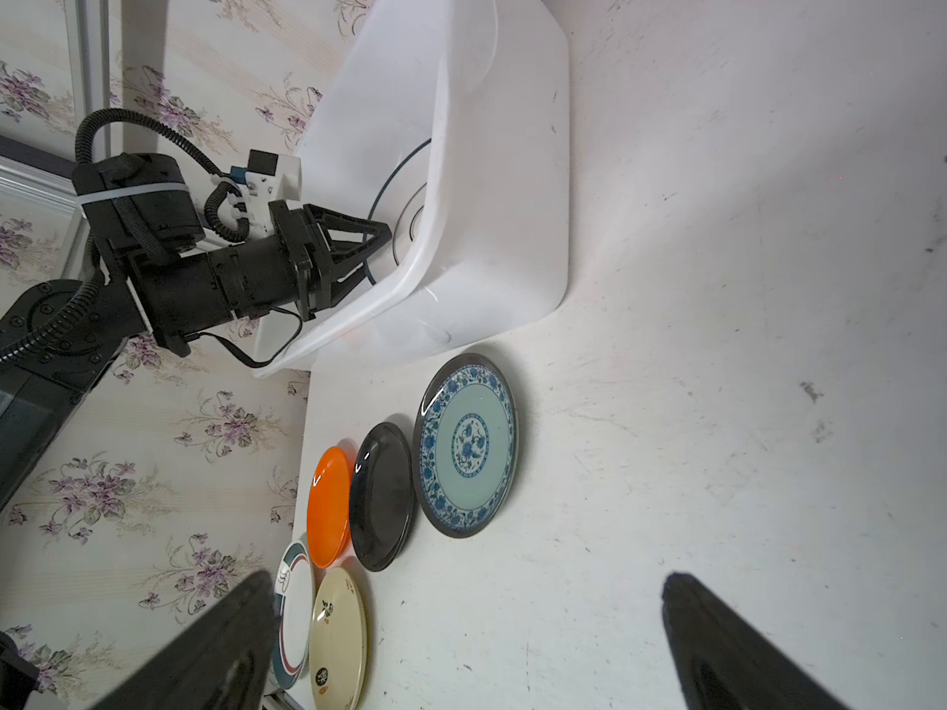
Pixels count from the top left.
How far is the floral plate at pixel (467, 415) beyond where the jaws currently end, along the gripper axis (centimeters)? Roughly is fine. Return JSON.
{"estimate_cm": 26}
